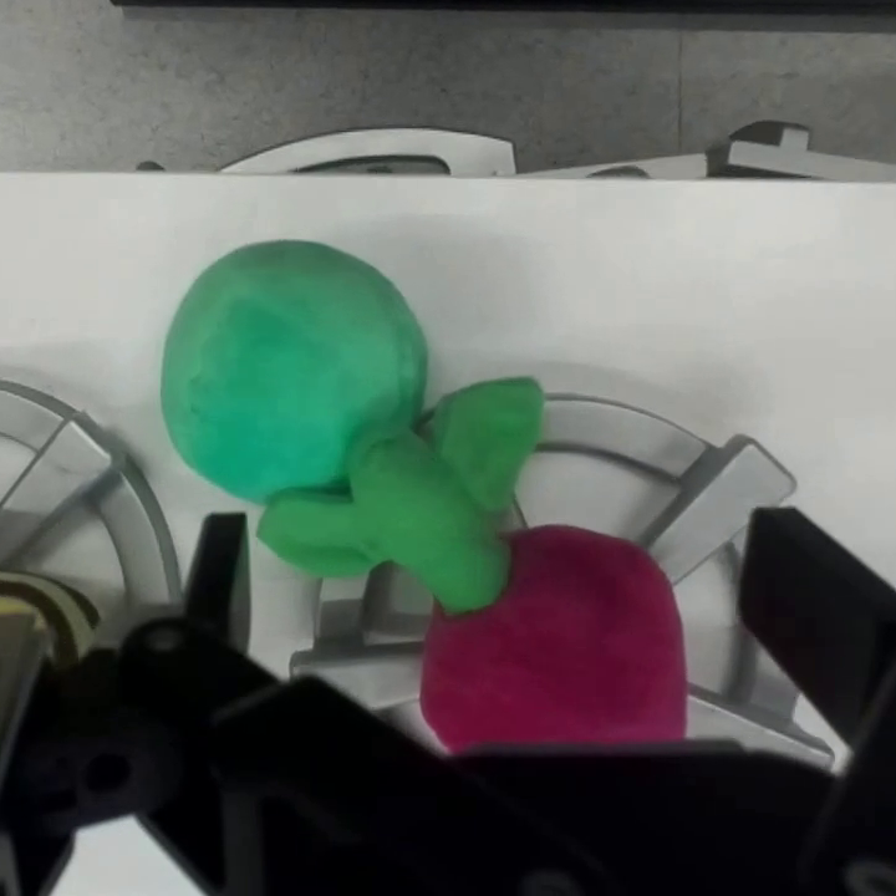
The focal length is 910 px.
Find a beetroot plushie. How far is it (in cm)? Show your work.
Position in the image: (555, 667)
Edges: (425, 642), (681, 630)
Size in pixels = √((681 − 425)² + (642 − 630)²) = 256 px
Real size ≈ 5.9 cm
Depth = focal length × real size ÷ size in pixels = 910 × 5.9 ÷ 256 = 21.0 cm
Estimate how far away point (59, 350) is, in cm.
28.0
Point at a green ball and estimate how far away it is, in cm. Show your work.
Position in the image: (295, 340)
Edges: (162, 390), (423, 342)
Size in pixels = √((423 − 162)² + (390 − 342)²) = 265 px
Real size ≈ 6.8 cm
Depth = focal length × real size ÷ size in pixels = 910 × 6.8 ÷ 265 = 23.4 cm
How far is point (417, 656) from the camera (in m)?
0.251
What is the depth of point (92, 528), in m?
0.273
